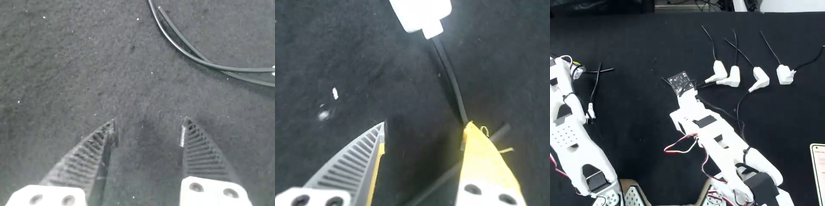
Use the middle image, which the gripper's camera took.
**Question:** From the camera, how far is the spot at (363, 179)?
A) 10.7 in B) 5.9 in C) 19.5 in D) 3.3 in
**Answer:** D)

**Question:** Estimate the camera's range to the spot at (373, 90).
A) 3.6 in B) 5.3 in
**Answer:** B)

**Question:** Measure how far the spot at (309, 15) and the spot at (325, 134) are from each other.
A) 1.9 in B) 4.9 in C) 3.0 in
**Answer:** C)

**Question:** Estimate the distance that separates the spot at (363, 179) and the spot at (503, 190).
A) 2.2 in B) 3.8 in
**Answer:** A)

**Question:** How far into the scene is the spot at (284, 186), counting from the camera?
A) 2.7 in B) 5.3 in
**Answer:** B)

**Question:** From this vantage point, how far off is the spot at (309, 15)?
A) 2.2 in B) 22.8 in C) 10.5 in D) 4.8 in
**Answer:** D)

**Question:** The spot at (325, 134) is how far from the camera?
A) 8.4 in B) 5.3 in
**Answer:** B)

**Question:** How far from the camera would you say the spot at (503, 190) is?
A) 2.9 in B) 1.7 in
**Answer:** A)

